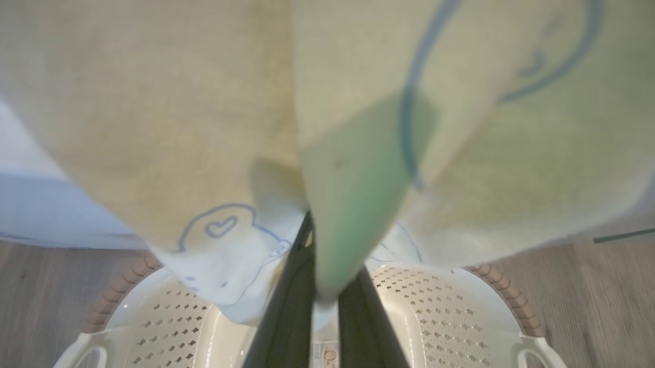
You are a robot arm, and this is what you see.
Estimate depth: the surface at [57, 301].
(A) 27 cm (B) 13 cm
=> (A)
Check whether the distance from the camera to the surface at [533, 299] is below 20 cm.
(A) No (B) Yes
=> (A)
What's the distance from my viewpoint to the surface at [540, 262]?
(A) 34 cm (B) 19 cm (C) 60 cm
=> (A)
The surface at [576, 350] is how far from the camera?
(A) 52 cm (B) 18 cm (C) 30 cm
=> (C)
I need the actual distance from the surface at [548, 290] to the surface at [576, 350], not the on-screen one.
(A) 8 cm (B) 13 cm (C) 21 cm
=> (A)
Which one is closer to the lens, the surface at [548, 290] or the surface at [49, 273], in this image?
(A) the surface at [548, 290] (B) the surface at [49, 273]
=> (B)
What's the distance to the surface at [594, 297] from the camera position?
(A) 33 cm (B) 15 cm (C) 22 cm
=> (A)
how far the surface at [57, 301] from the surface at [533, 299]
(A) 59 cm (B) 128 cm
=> (A)
